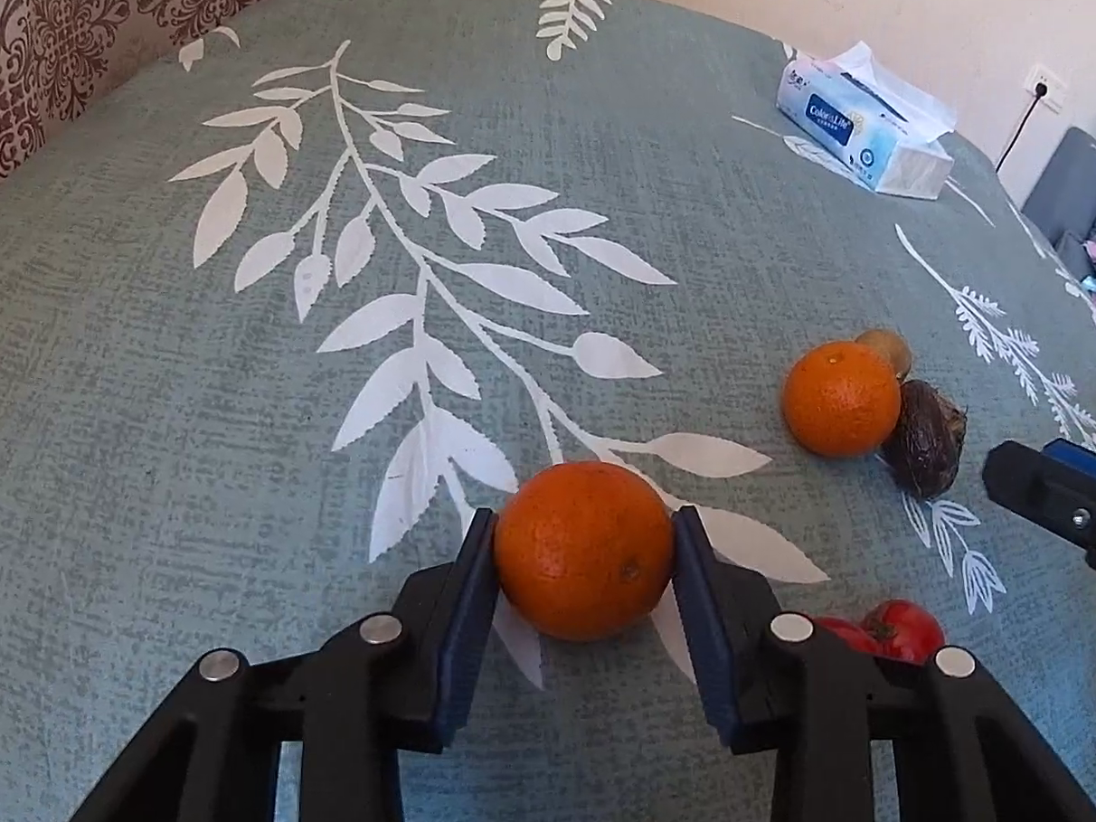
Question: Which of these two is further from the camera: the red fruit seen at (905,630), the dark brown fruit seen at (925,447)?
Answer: The dark brown fruit

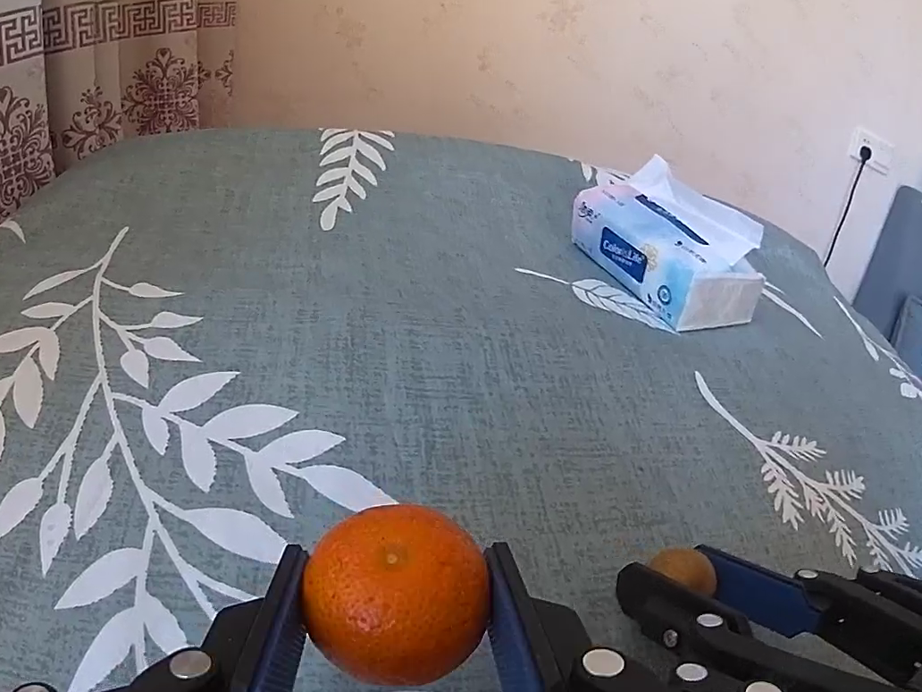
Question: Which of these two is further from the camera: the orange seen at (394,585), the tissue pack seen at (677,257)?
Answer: The tissue pack

